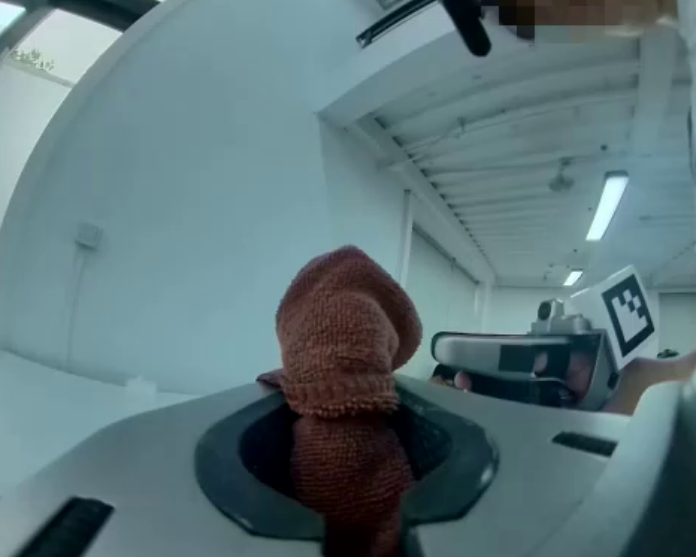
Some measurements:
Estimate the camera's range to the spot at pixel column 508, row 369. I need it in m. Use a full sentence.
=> The distance between the lens and the spot at pixel column 508, row 369 is 0.140 metres.
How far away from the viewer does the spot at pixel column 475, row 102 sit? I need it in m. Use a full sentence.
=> In this image, the depth of the spot at pixel column 475, row 102 is roughly 1.107 metres.
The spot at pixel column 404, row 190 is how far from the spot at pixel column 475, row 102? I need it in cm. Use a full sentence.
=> From the spot at pixel column 475, row 102 to the spot at pixel column 404, row 190 it is 96.1 centimetres.
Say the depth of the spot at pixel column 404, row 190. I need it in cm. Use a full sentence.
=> The spot at pixel column 404, row 190 sits 196.0 centimetres from the camera.
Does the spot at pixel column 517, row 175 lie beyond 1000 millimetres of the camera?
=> Yes.
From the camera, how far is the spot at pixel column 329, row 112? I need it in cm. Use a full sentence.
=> The estimated depth of the spot at pixel column 329, row 112 from the camera is 121.0 centimetres.
